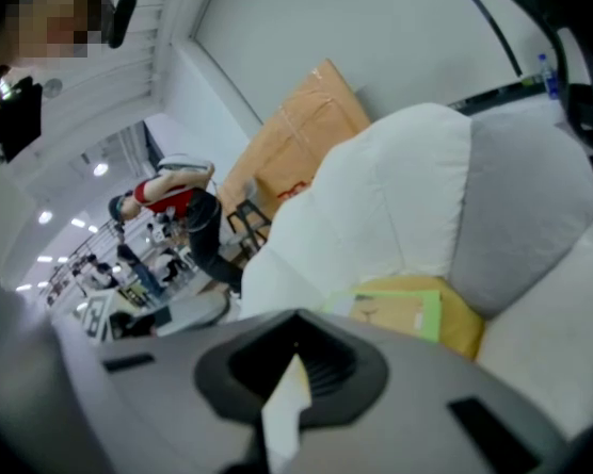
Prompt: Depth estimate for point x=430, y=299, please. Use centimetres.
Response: 21.3 centimetres

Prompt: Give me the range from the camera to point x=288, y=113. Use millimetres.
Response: 821 millimetres

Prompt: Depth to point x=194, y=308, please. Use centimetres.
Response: 13.4 centimetres

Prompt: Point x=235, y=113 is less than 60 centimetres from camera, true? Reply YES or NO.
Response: NO

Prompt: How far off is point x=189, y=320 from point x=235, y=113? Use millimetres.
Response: 1561 millimetres

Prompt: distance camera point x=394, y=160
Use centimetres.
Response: 28.6 centimetres

